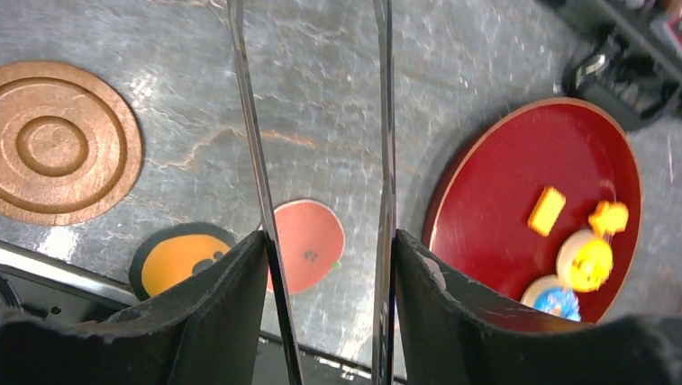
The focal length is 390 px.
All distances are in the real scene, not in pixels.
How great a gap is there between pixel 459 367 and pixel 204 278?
2.40 inches

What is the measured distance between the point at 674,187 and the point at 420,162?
1.326ft

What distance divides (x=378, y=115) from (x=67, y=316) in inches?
11.42

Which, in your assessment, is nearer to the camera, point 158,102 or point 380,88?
point 158,102

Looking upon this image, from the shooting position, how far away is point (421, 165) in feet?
1.223

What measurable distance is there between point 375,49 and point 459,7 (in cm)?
9.5

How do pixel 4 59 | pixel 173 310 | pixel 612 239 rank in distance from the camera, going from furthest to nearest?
pixel 612 239
pixel 4 59
pixel 173 310

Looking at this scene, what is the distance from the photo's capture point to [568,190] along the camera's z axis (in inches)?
17.60

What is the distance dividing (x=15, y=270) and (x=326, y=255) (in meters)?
0.231

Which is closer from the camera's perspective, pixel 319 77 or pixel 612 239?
pixel 319 77

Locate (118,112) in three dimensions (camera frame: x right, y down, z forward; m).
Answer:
(-0.153, -0.055, 0.262)

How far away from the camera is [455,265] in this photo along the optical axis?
40.7 centimetres

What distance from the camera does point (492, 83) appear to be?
1.262 ft

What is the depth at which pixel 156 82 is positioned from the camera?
0.277m

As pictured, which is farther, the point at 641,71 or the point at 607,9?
the point at 641,71

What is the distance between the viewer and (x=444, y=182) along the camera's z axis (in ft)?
1.211

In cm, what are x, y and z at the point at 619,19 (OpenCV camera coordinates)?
(25.8, -16.1, 36.0)

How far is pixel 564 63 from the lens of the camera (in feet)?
1.359

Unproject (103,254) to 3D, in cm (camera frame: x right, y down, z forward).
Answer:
(-17.8, 4.6, 28.6)

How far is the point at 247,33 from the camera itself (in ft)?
0.963

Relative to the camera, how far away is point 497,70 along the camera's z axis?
0.384 m

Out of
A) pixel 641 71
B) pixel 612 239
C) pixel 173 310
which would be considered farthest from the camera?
pixel 612 239

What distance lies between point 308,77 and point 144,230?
0.176 m
